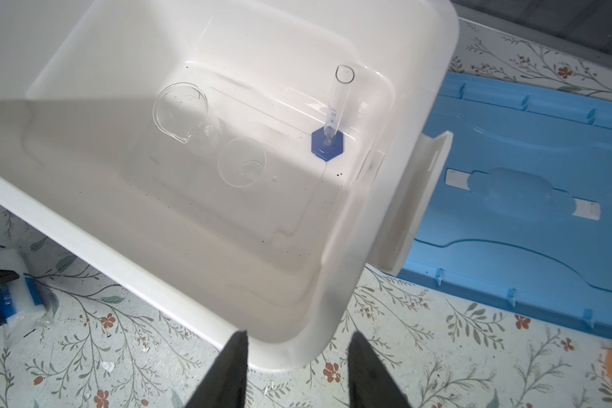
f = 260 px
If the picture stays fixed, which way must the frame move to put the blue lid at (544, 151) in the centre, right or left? Right.
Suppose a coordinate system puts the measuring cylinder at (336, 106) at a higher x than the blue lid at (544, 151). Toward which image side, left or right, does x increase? Left.
